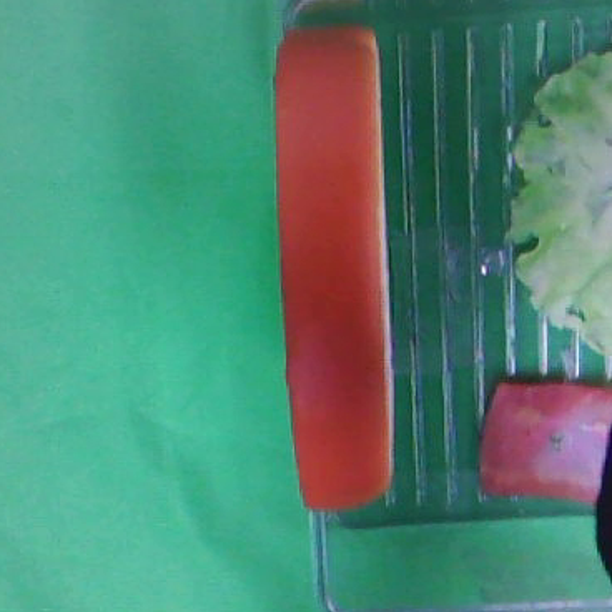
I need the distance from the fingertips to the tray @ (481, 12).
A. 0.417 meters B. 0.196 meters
B

